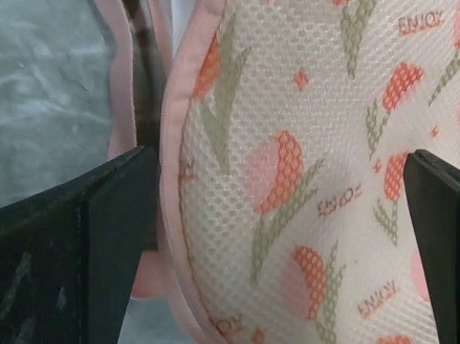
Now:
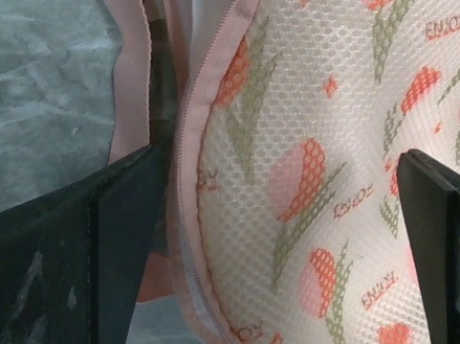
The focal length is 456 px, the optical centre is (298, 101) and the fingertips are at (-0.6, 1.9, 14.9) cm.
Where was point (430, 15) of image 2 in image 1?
[401, 10]
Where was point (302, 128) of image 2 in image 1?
[275, 120]
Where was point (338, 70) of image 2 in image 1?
[308, 64]
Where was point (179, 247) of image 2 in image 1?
[163, 238]
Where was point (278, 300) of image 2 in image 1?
[258, 295]
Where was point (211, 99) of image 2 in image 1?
[188, 93]
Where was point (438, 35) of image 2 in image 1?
[413, 30]
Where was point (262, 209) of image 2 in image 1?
[238, 200]
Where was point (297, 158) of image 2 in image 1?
[271, 150]
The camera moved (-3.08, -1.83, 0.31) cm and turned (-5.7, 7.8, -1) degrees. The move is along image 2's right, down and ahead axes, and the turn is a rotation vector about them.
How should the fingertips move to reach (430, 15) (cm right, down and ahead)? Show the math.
Same point in image 1: (401, 10)
Lens distortion: small
Corrected for the turn = (401, 10) rotated by (5.7, -7.8, 1) degrees = (341, -35)
Shift in x = 341 - 430 = -89 px
Pixels from centre = 341 - 298 = 43 px
Depth = (focal length × move right - pixels from centre × move ahead) / shift = (456 × (-3.08) - 43 × 0.31) / (-89) = (-1404.48 - 13.33) / (-89) = -1417.81 / (-89) = 15.9 cm
Right of the camera = (x - centre x) × depth / focal length = (430 - 298) × 15.9 / 456 = 4.6 cm
Down from the camera = (y - centre y) × depth / focal length = (15 - 101) × 15.9 / 456 = -3.0 cm
Offset = (right, down, depth) - fingertips = (4.6, -3.0, 15.9) - (-0.6, 1.9, 14.9) = (5.2, -4.9, 1.0) cm
Between the fingers? no
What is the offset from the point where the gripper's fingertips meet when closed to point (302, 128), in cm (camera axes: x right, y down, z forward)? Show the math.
Same point in image 1: (275, 120)
Lens distortion: small
Corrected for the turn = (275, 120) rotated by (5.7, -7.8, 1) degrees = (212, 74)
Shift in x = 212 - 302 = -90 px
Pixels from centre = 212 - 298 = -86 px
Depth = (focal length × move right - pixels from centre × move ahead) / shift = (456 × (-3.08) - (-86) × 0.31) / (-90) = (-1404.48 - (-26.66)) / (-90) = -1377.82 / (-90) = 15.3 cm
Right of the camera = (x - centre x) × depth / focal length = (302 - 298) × 15.3 / 456 = 0.1 cm
Down from the camera = (y - centre y) × depth / focal length = (128 - 101) × 15.3 / 456 = 0.9 cm
Offset = (right, down, depth) - fingertips = (0.1, 0.9, 15.3) - (-0.6, 1.9, 14.9) = (0.7, -1.0, 0.4) cm
Between the fingers? maybe
